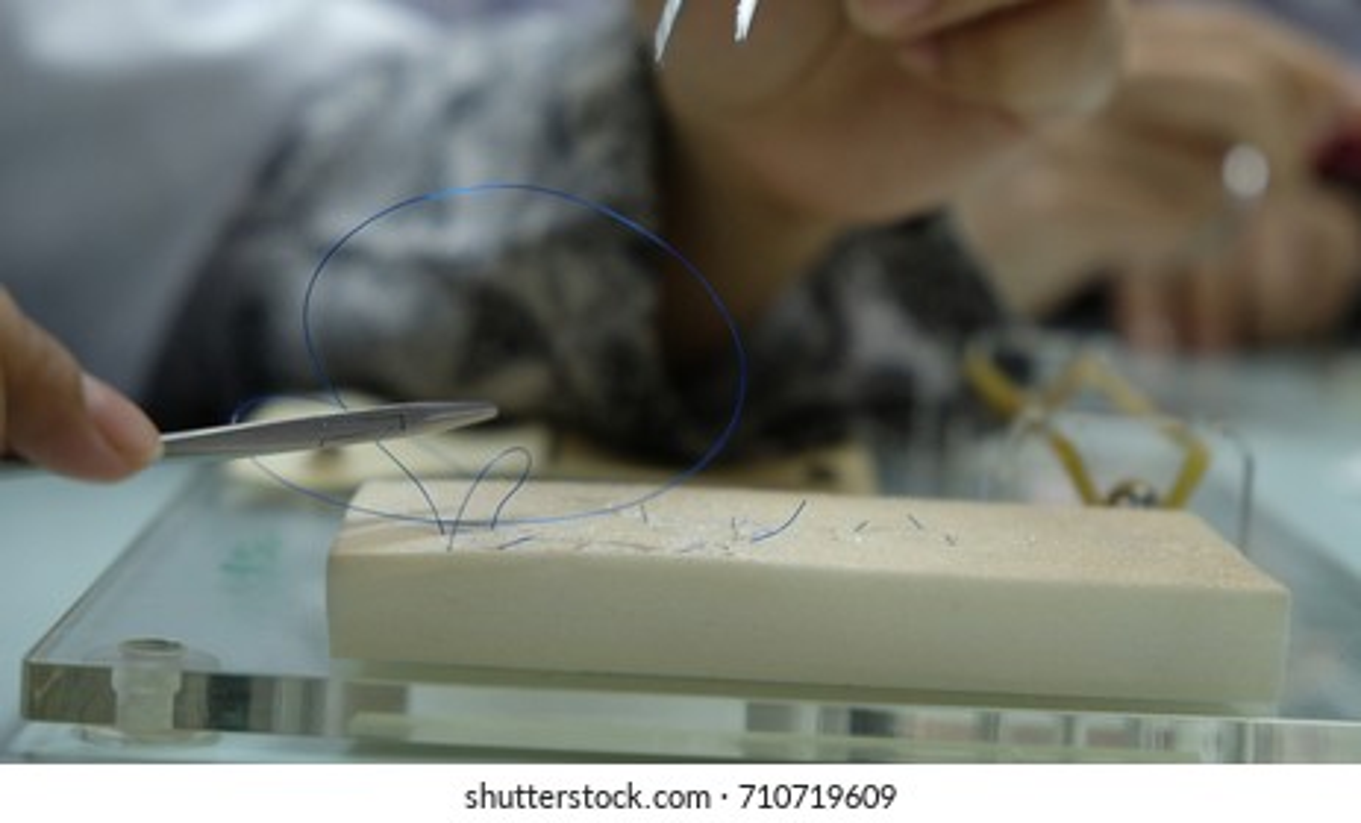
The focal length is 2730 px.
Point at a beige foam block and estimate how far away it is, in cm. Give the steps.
Location: (806, 589)
Endpoints: (330, 571), (1283, 615)
Size in the image = sqrt((1283 - 330)^2 + (615 - 571)^2) = 954 px
Actual size ≈ 12.5 cm
Distance from the camera = focal length * actual size / size in the image = 2730 * 12.5 / 954 = 35.8 cm
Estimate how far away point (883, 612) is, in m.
0.36
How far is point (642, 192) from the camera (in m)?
0.48
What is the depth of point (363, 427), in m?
0.38
